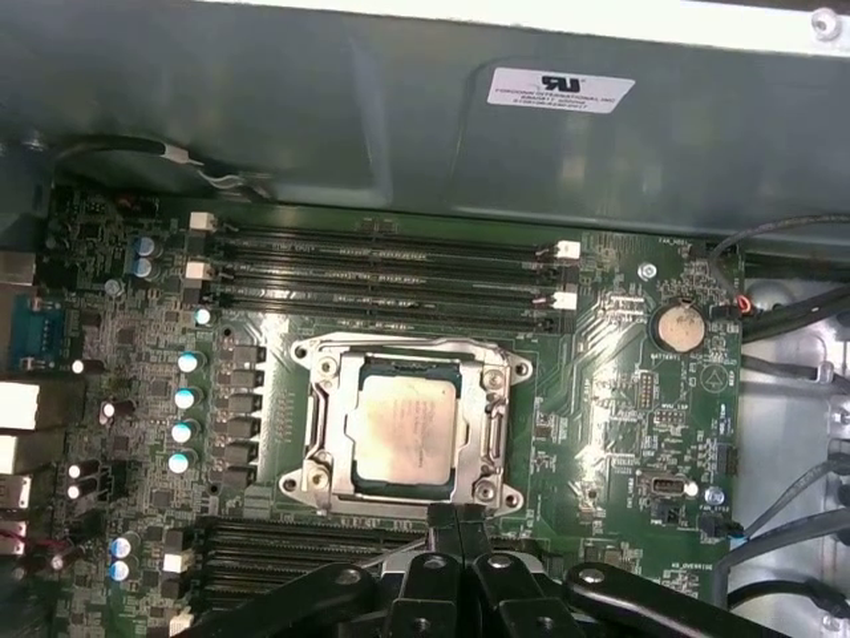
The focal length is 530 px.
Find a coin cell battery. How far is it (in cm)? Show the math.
Position in the image: (680, 323)
Edges: (655, 341), (701, 314)
Size in the image = √((701 - 655)² + (341 - 314)²) = 53 px
Real size ≈ 2.3 cm
Distance = focal length × real size / size in the image = 530 × 2.3 / 53 = 23.0 cm
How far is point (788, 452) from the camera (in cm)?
24.0
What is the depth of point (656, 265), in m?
0.23
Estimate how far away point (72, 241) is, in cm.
22.3
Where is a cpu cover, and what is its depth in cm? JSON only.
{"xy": [348, 431], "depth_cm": 21.7}
